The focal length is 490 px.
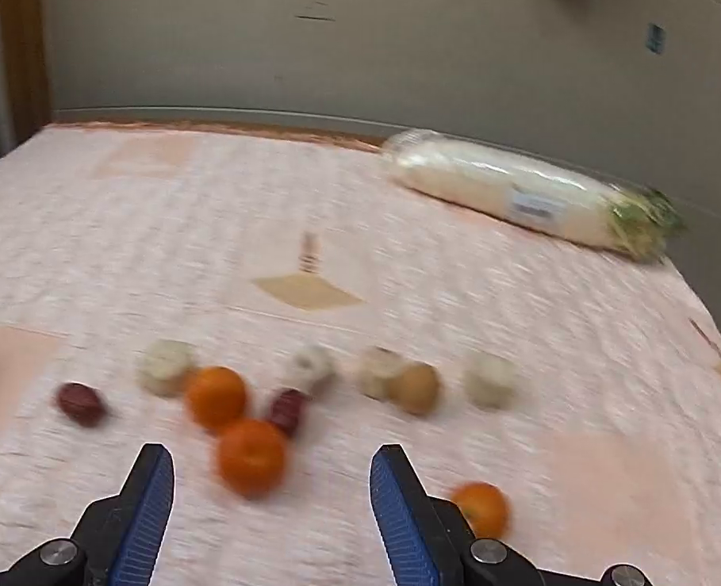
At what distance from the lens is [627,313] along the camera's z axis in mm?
390

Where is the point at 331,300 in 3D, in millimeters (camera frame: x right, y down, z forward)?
(-19, 5, 335)

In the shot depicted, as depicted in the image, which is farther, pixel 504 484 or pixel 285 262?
pixel 285 262

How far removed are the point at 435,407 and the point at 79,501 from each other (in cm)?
19.1

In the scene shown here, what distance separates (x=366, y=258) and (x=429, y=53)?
18.23 inches

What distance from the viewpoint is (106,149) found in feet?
1.698

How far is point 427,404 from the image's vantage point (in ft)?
0.826

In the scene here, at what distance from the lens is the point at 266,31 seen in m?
0.664

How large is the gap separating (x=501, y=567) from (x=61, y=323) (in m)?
0.291

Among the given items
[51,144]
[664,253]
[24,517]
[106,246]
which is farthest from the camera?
[51,144]

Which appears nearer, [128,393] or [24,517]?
[24,517]

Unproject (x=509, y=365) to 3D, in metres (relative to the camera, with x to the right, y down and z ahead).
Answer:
(0.090, 0.041, 0.281)

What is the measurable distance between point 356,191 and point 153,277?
0.239 m

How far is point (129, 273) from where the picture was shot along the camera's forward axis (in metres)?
0.321

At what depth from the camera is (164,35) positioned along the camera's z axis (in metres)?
0.657

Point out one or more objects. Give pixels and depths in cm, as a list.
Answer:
- wrapped white radish [522, 195]: 45.4 cm
- lone date [81, 404]: 20.6 cm
- red date [291, 412]: 22.7 cm

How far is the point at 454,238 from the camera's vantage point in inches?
17.39

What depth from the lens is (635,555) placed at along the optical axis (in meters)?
0.201
